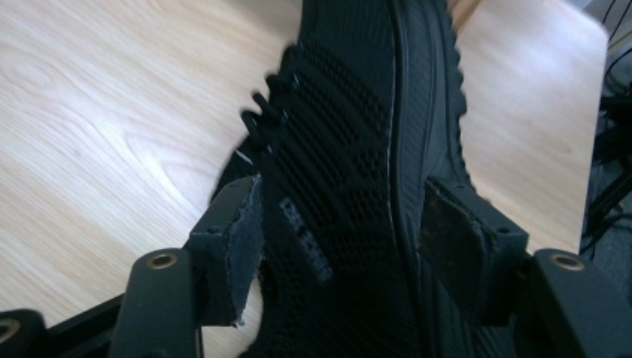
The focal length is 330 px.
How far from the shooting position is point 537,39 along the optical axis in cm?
34.6

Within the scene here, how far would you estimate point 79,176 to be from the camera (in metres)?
0.17

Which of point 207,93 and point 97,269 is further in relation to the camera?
point 207,93

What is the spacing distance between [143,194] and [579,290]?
0.18 meters

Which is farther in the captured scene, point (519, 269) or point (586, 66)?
point (586, 66)

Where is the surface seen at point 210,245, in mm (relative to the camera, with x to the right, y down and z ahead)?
(-22, 14, 68)

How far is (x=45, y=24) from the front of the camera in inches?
7.99

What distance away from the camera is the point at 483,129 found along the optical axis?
0.27 m

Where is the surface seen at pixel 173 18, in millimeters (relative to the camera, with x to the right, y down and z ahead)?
(-102, -115, 231)

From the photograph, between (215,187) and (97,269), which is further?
(215,187)

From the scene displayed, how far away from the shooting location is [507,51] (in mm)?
321

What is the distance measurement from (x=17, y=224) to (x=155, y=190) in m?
0.06

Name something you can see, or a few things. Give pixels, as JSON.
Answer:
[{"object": "shoe", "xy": [351, 112]}]

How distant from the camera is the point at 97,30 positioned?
0.21 m

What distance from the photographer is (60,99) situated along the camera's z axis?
18.6 centimetres

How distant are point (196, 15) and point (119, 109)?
9.5 cm

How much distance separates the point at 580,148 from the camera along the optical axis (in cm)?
28.9

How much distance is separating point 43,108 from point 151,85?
0.188 ft
